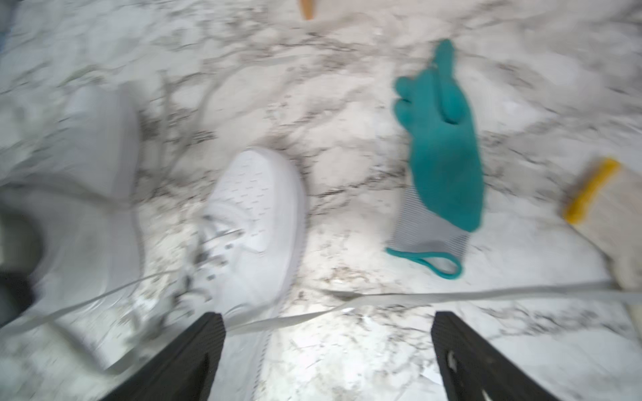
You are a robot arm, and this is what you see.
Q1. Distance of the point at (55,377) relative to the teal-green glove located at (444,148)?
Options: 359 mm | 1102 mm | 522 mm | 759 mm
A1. 522 mm

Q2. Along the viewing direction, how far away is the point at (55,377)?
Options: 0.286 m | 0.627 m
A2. 0.286 m

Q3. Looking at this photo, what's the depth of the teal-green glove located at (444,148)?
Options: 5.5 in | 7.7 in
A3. 7.7 in

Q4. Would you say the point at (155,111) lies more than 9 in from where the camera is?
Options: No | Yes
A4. Yes

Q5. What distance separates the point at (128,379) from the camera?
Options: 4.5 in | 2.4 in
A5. 2.4 in

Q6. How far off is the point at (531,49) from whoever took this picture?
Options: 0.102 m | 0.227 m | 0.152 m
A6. 0.227 m

